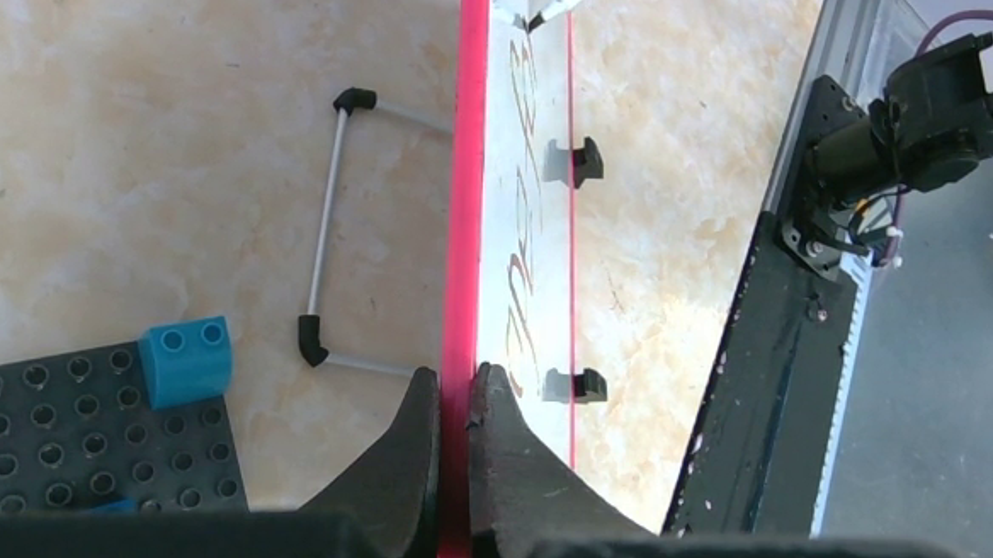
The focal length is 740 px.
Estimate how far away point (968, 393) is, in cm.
66.7
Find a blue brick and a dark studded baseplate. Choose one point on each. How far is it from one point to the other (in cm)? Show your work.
Blue brick: at (186, 353), depth ~ 29.8 cm
Dark studded baseplate: at (36, 434), depth ~ 29.1 cm
Gap in the image plane ~ 6.6 cm
Depth gap = 29.8 - 29.1 = 0.7 cm
Total distance = sqrt(gap in the image plane**2 + depth gap**2) = sqrt(6.6**2 + 0.7**2) = 6.6 cm
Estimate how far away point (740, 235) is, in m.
0.561
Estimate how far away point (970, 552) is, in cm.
61.0
